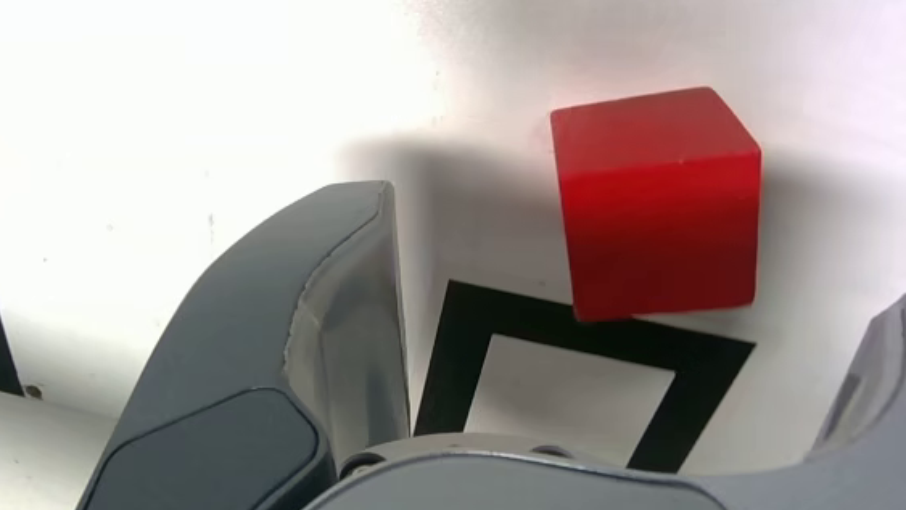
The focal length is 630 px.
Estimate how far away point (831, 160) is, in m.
0.160
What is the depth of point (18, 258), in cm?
22.9
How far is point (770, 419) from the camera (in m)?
0.209
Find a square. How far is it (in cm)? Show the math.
Position in the image: (575, 401)
Opposite edges: (480, 379), (651, 419)
Span in pixels = √((651 - 480)² + (419 - 379)²) = 176 px
Real span ≈ 6.1 cm
Distance = focal length · real span / span in pixels = 630 · 6.1 / 176 = 21.8 cm
